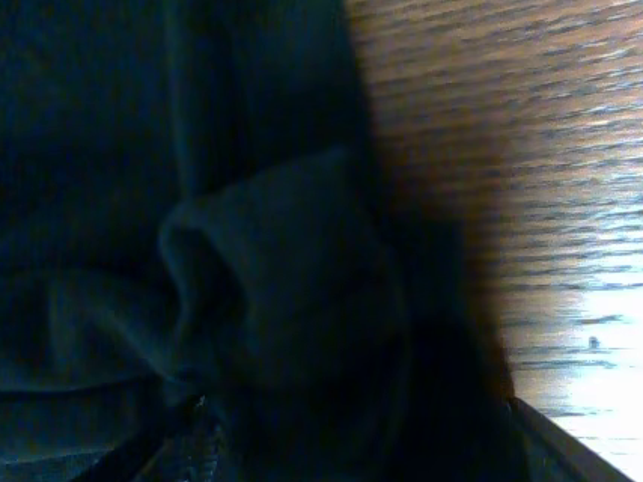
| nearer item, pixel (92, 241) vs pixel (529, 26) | Pixel (529, 26). |
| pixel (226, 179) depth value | 9 centimeters. |
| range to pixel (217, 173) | 9 centimeters. |
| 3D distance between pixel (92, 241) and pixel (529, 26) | 9 centimeters. |
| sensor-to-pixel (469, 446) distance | 9 centimeters. |
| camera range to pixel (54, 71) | 10 centimeters. |
